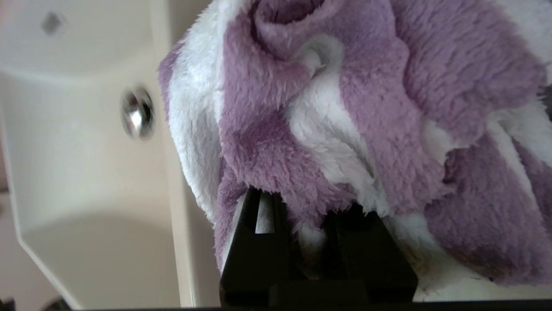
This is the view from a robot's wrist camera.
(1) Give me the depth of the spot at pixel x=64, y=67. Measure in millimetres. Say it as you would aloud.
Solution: Four hundred twenty-two millimetres.
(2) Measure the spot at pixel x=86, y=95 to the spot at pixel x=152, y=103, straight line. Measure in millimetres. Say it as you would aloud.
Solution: Two hundred ten millimetres.
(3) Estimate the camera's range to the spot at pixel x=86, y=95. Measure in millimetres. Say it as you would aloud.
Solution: Four hundred sixty-six millimetres.
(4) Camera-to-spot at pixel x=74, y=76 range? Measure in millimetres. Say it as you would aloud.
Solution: Four hundred forty-nine millimetres.
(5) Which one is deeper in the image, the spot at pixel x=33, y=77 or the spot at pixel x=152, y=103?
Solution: The spot at pixel x=33, y=77.
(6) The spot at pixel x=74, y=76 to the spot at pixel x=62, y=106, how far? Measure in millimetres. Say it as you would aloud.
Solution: Eighty-three millimetres.
